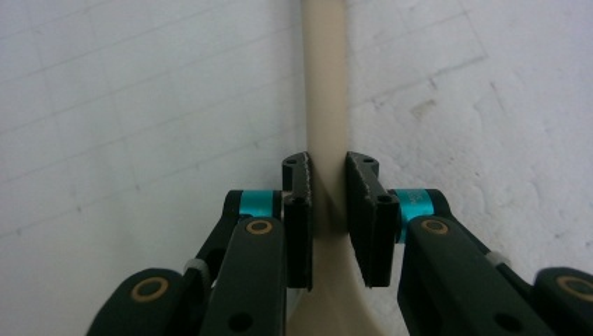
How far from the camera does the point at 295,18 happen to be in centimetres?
12.0

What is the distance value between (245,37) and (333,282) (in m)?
0.097

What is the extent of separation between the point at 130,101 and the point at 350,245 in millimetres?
99

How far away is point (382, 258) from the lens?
0.074m

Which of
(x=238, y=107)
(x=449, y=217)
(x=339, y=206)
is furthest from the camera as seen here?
(x=238, y=107)

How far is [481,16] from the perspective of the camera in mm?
117

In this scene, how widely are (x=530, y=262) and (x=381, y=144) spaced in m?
0.065

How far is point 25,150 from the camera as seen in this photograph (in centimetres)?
11.9

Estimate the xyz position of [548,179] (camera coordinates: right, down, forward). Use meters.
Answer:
(0.090, 0.004, 0.107)

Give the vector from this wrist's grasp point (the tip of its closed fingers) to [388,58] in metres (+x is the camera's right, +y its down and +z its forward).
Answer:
(0.026, -0.051, 0.004)

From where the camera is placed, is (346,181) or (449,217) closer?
(449,217)

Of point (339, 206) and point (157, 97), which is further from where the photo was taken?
point (157, 97)

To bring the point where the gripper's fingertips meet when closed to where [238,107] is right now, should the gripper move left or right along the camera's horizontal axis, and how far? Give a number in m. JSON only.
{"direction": "left", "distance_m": 0.031}

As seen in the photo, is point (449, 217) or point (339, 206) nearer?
point (449, 217)

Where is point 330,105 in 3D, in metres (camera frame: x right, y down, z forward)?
(0.012, -0.021, 0.103)

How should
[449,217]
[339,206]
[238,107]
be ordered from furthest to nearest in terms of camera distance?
[238,107]
[339,206]
[449,217]

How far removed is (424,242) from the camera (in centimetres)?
6.1

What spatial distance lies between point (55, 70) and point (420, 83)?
0.146 meters

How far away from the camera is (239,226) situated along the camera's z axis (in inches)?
2.73

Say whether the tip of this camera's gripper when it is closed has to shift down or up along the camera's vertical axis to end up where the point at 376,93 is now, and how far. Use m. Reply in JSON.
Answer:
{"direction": "up", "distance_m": 0.037}

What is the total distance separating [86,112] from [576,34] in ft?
0.628

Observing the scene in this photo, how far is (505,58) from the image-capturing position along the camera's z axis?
11.4 cm

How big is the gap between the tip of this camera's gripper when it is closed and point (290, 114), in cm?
3.1

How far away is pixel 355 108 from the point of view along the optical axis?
11.2cm

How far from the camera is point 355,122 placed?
11.0 centimetres

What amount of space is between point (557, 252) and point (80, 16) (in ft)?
0.668

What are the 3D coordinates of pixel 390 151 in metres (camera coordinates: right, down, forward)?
(0.035, -0.006, 0.111)
